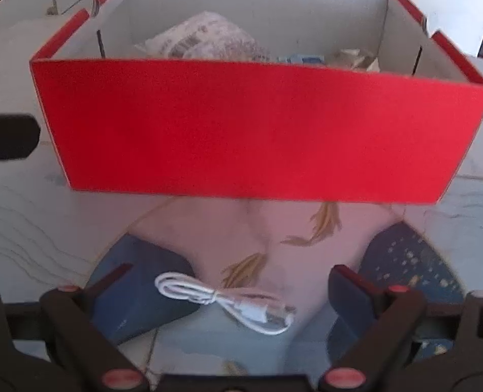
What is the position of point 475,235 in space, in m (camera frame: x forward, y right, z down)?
(0.248, 0.178, 0.032)

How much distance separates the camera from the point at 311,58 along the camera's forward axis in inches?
14.80

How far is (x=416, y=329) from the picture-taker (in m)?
0.079

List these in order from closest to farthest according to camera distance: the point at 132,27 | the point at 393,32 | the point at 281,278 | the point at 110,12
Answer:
1. the point at 281,278
2. the point at 110,12
3. the point at 393,32
4. the point at 132,27

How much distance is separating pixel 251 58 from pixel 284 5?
0.117 metres

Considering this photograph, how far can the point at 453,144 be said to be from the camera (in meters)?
0.219

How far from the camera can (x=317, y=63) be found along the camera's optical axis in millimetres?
370

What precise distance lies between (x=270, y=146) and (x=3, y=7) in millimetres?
704

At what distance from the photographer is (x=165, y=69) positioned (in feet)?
0.601

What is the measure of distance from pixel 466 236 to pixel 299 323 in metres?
0.149

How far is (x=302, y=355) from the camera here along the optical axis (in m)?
0.190

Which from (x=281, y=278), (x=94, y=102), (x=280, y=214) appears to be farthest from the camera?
(x=280, y=214)

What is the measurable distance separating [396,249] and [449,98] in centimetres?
10.5

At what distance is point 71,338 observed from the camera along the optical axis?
0.067 metres

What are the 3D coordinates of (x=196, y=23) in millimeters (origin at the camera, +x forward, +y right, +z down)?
(266, -35, -132)

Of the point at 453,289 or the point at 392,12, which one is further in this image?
the point at 392,12

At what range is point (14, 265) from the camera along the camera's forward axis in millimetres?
216

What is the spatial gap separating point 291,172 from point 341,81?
0.242 feet

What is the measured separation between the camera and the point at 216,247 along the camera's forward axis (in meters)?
0.237

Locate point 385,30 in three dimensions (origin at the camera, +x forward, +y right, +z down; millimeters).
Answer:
(349, 153, -171)

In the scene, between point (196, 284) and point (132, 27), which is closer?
point (196, 284)

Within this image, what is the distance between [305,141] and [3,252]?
0.214 meters

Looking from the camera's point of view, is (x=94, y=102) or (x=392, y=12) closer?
(x=94, y=102)
